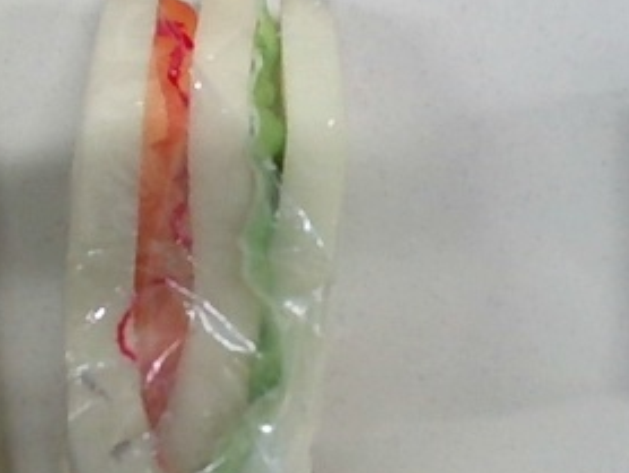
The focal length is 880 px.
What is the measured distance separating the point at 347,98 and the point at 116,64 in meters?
0.079

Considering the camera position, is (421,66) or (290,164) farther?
(421,66)

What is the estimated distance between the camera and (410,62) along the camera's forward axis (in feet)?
0.681

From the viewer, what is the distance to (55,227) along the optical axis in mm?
212

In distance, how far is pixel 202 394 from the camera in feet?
0.415

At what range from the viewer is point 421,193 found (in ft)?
0.700

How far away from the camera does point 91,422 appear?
12.6 cm

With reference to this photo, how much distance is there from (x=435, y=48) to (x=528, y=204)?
44 mm

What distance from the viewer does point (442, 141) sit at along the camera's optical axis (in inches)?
8.32

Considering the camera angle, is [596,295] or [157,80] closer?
[157,80]

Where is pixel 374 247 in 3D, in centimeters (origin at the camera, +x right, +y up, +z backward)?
(1.5, -0.3, -21.5)

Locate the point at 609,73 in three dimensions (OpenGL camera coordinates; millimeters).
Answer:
(71, 39, -210)

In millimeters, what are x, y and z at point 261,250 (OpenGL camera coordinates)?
(-8, -2, -134)

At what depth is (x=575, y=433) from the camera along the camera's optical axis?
0.226m

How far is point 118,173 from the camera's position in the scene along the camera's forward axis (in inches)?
5.28

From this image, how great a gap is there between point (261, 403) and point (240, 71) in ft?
0.173

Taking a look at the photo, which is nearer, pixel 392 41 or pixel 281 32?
pixel 281 32

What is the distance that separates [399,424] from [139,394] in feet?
0.363

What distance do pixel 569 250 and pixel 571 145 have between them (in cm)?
2.6

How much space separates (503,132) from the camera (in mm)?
212

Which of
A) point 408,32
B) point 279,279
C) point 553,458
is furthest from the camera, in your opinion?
point 553,458

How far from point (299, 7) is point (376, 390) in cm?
10.6

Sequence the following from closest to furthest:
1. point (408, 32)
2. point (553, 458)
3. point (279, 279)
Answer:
point (279, 279)
point (408, 32)
point (553, 458)
